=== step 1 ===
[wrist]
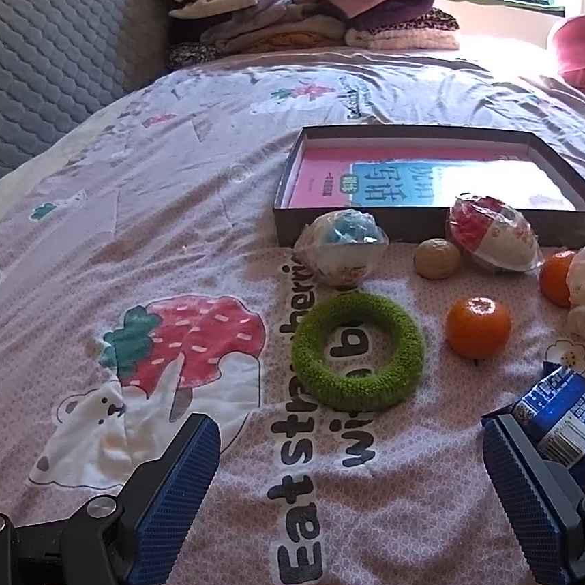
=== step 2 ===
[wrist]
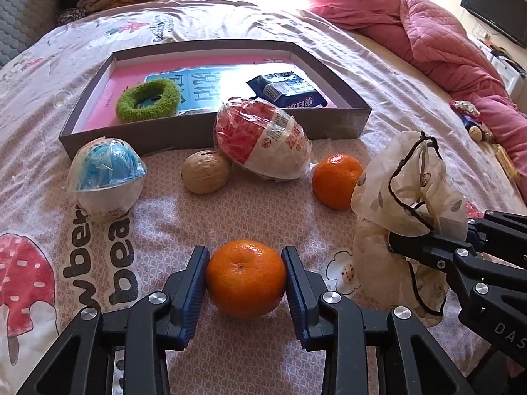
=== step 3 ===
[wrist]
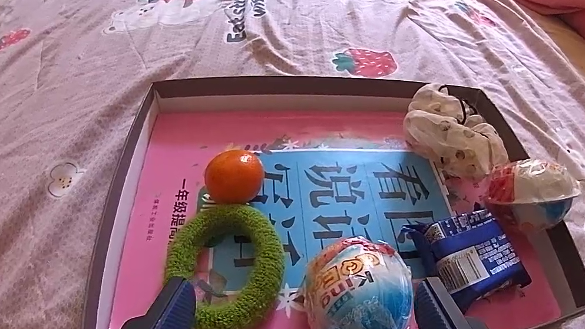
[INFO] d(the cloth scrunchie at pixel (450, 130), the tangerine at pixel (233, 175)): 5.8 inches.
